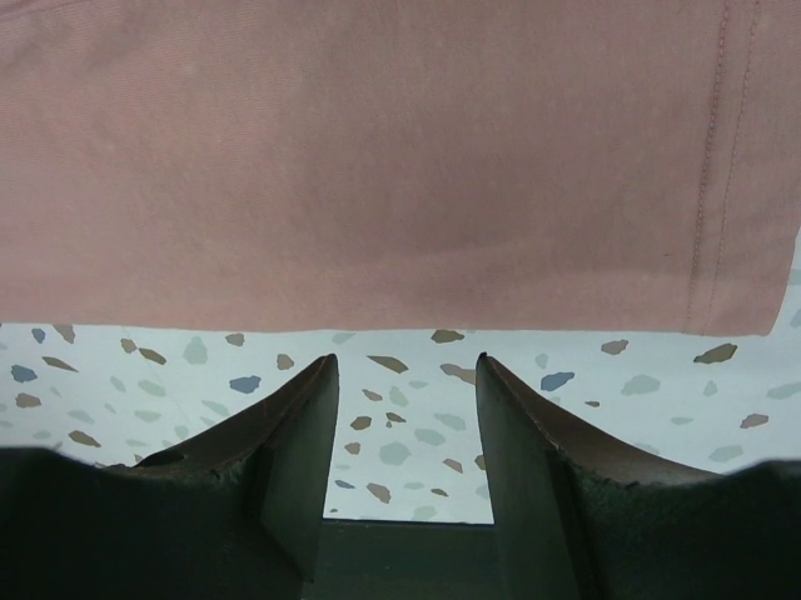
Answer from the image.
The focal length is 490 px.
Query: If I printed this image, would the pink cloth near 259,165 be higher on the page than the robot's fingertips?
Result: Yes.
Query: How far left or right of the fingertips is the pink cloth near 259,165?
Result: Left: 5.1 centimetres.
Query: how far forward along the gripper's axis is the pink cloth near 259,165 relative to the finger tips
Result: Approximately 6.5 centimetres.
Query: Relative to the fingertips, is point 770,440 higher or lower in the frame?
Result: Lower.
